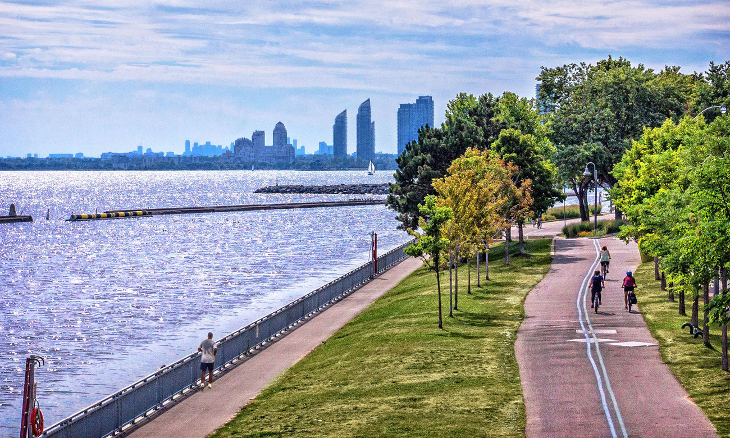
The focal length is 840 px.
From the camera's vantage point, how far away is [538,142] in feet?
260

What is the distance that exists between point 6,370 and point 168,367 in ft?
68.4

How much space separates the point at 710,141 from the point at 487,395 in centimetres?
1488

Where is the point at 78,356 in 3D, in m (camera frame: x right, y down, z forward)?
(-16.99, 8.14, 50.00)

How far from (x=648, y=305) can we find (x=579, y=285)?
725 cm

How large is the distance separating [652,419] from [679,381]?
15.7ft

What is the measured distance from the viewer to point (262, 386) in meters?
32.2

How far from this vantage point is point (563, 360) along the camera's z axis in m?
30.1

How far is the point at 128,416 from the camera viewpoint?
88.8 ft

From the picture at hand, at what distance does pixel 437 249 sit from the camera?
38062 millimetres

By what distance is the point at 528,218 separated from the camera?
64938mm

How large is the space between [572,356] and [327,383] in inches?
353

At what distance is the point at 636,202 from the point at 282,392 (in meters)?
23.1

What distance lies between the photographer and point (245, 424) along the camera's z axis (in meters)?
25.9

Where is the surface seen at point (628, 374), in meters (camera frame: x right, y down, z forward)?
(8.69, 5.13, 27.88)

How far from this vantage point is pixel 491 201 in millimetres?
54719

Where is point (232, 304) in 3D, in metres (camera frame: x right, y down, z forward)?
(-10.83, 7.01, 69.06)

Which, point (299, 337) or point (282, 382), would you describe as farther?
point (299, 337)

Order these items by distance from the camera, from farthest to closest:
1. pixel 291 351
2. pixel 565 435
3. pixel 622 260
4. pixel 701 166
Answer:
pixel 622 260 → pixel 291 351 → pixel 701 166 → pixel 565 435

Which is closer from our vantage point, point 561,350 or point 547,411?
point 547,411

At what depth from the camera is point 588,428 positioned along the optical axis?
22.0 metres

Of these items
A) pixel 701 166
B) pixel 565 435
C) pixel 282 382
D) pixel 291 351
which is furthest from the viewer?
pixel 291 351

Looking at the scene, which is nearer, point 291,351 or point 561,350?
point 561,350
